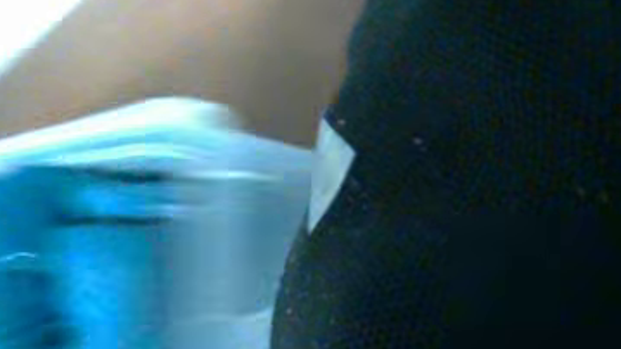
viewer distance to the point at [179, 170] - 36.1cm
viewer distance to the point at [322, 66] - 40.8cm
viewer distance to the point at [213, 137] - 32.7cm
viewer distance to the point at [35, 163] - 42.7cm
